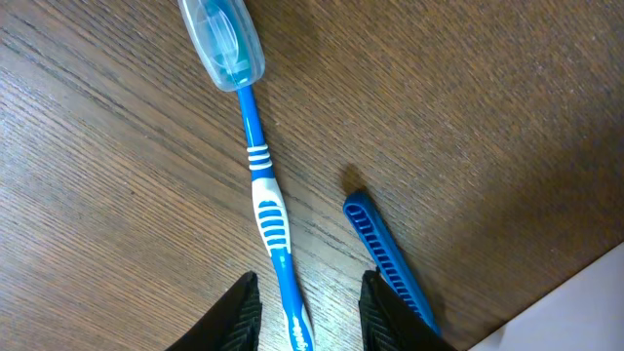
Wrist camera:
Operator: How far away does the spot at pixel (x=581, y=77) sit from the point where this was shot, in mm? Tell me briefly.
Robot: The depth of the spot at pixel (x=581, y=77) is 135 mm.
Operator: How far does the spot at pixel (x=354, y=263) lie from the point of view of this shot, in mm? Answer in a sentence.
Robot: The camera sees the spot at pixel (x=354, y=263) at a depth of 159 mm.
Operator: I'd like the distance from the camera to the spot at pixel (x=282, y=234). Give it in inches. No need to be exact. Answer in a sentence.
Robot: The spot at pixel (x=282, y=234) has a depth from the camera of 6 in.
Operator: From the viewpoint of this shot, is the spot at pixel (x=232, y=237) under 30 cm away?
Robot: Yes.
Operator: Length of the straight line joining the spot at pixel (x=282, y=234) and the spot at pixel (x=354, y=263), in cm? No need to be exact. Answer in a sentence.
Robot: The actual distance between the spot at pixel (x=282, y=234) and the spot at pixel (x=354, y=263) is close to 4 cm.
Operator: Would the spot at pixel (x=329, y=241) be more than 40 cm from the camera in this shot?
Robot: No.
